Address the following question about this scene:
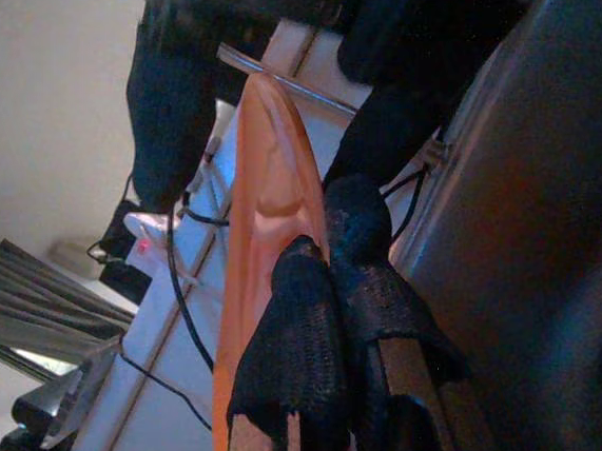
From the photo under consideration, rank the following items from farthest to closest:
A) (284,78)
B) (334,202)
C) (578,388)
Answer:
(284,78) → (578,388) → (334,202)

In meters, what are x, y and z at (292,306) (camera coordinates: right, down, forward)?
(-0.001, 0.013, 0.069)

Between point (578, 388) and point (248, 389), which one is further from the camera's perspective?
point (578, 388)

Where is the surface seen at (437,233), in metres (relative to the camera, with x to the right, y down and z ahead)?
(0.133, 0.008, 0.416)

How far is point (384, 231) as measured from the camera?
89 millimetres

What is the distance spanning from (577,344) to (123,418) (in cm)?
49.7

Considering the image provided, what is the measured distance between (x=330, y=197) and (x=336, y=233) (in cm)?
1.9

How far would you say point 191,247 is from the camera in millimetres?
495

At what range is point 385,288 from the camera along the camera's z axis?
2.81 inches

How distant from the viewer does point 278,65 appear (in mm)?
492

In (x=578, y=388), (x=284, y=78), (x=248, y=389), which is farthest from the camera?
(x=284, y=78)

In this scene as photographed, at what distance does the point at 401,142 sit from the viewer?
0.15 metres

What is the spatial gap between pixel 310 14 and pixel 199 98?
40 mm

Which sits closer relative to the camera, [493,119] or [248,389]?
[248,389]

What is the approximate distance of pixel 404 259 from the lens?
42.9cm

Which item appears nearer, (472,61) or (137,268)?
(472,61)

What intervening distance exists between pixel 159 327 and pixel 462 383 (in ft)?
1.59

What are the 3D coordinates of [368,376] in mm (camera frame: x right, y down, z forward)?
(10, 22, 61)

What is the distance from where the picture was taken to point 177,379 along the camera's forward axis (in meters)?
0.51

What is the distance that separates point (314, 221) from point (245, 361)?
0.04m

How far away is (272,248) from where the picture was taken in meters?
0.13

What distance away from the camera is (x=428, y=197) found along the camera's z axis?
0.44 meters

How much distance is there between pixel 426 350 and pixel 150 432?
0.54 meters
